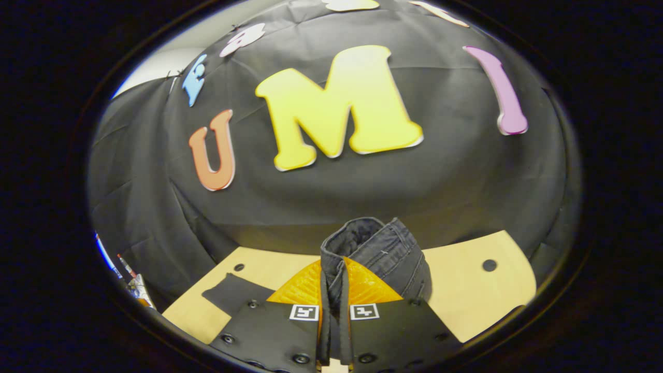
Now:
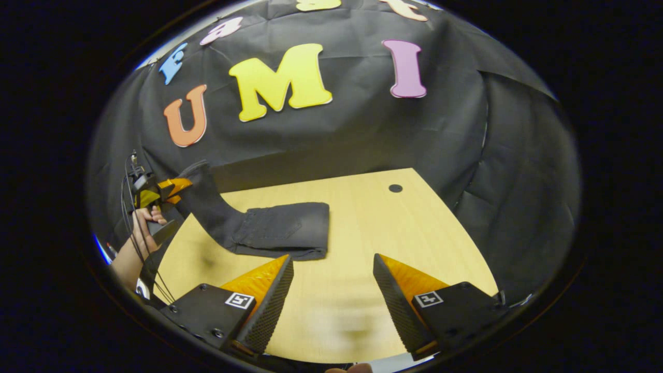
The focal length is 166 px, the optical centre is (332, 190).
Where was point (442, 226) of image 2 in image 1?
out of view
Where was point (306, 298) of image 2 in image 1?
out of view
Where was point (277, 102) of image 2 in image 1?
[332, 142]
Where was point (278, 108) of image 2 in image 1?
[334, 152]
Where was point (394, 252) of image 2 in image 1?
out of view
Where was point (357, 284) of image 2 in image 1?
out of view
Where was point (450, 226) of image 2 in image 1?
out of view
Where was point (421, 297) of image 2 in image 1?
on the gripper
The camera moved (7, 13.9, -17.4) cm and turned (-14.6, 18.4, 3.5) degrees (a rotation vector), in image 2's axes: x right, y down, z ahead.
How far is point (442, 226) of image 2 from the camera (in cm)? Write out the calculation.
Match in image 1: out of view, so can't triangulate
Depth ≈ 41.7 cm
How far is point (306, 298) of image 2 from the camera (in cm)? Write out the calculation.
Match in image 1: out of view, so can't triangulate
Depth ≈ 31.5 cm
